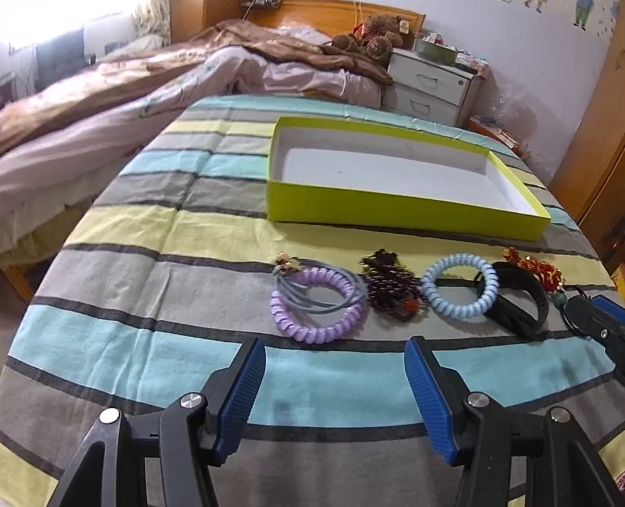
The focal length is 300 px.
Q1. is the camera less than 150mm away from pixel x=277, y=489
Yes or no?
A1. Yes.

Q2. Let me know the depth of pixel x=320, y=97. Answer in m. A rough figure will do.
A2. Approx. 1.01m.

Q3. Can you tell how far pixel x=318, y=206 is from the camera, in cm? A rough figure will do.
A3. Approx. 21cm.

